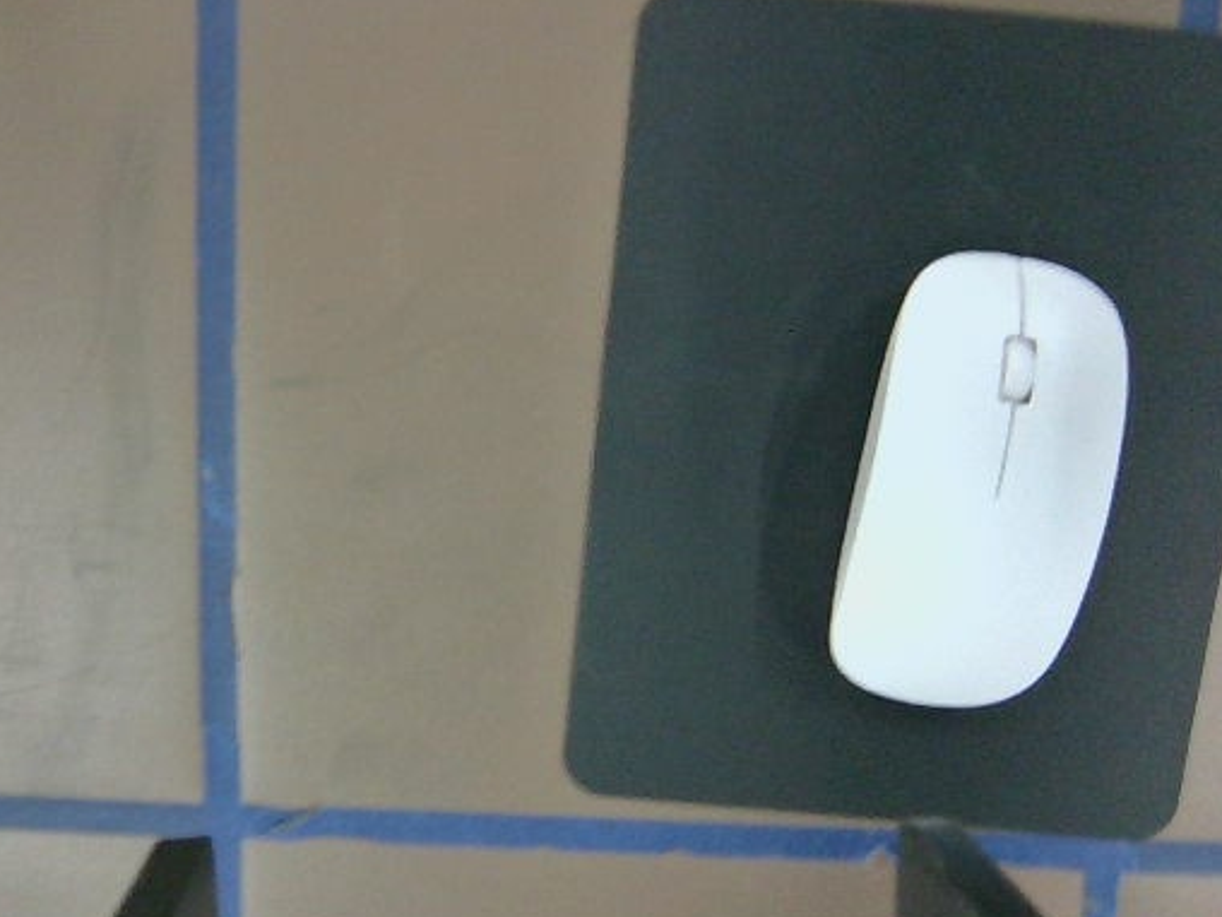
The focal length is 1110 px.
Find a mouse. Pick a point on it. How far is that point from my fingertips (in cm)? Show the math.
Where the fingertips would meet: pixel (551, 860), depth ≈ 16.0 cm
Mouse: pixel (987, 468), depth ≈ 26.2 cm
Ahead = object depth - fingertip depth = 26.2 - 16.0 = 10.2 cm
Right of the fingertips ≈ 11.0 cm
Down from the fingertips ≈ -5.4 cm
Distance = √(ahead² + right² + down²) = √(10.2² + 11.0² + (-5.4)²) = 15.9 cm
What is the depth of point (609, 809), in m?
0.298
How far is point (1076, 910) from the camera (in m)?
0.302
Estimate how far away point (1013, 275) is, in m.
0.261
